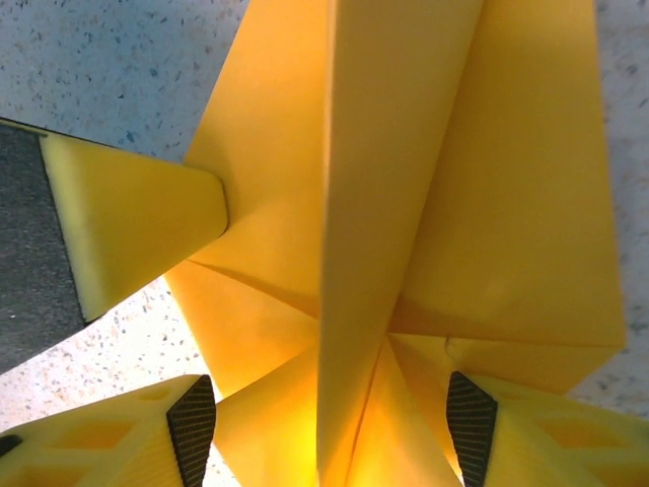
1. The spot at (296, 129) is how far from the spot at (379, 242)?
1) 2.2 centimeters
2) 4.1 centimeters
2) 4.1 centimeters
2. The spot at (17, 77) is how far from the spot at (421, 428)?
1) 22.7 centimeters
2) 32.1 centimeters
1) 22.7 centimeters
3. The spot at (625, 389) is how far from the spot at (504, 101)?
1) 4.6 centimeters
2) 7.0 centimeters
2) 7.0 centimeters
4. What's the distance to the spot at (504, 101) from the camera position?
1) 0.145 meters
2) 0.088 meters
2) 0.088 meters
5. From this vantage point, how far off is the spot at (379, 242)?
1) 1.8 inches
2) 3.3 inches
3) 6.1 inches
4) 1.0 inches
2) 3.3 inches
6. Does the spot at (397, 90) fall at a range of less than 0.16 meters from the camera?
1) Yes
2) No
1) Yes
